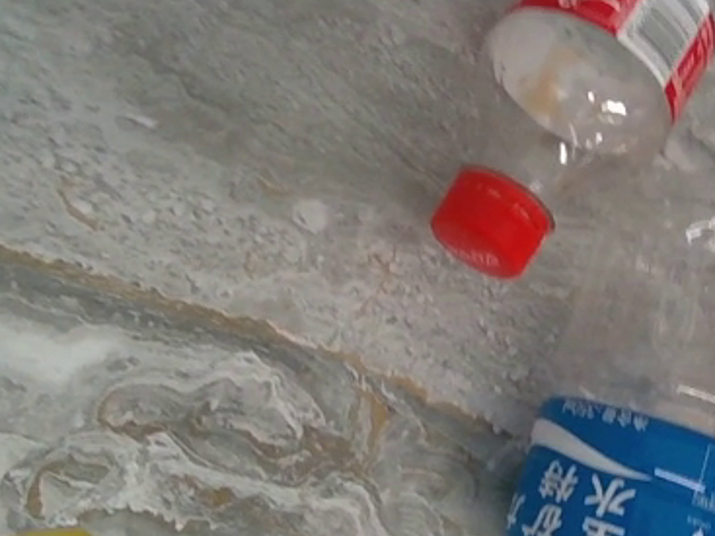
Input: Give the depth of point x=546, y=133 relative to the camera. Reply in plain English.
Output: Its depth is about 20.3 centimeters.
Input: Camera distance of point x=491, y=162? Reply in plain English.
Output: Around 21.2 centimeters.
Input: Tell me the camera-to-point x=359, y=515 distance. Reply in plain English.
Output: That's 22.5 centimeters.
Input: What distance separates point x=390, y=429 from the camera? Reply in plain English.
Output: About 23.1 centimeters from the camera.
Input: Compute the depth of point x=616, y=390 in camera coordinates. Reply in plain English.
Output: I'd estimate 20.2 centimeters.
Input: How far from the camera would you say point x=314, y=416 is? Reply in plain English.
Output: Approximately 22.6 centimeters.
